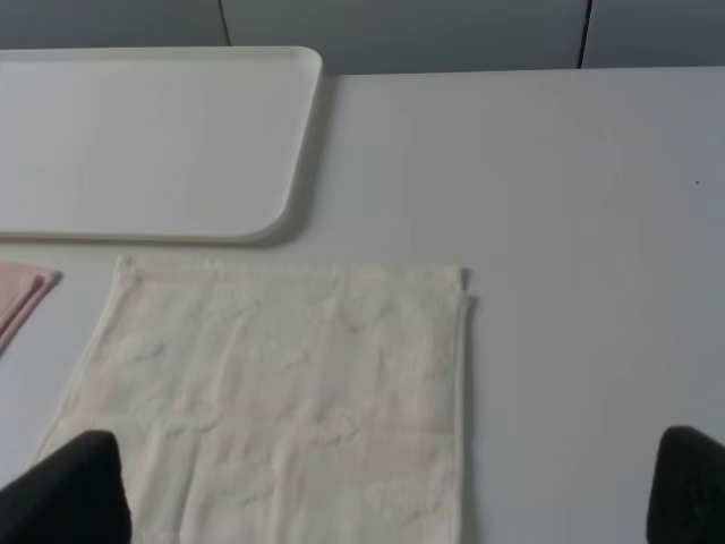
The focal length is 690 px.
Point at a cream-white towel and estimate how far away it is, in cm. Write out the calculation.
Pixel: (284, 387)
Edges: (65, 398), (463, 409)
Apparent size = sqrt((463 - 65)^2 + (409 - 398)^2) = 398 px
True size ≈ 24.3 cm
Depth = focal length * true size / apparent size = 690 * 24.3 / 398 = 42.1 cm
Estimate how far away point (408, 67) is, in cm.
69.6
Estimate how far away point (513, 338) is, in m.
0.437
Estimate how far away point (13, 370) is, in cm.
44.5
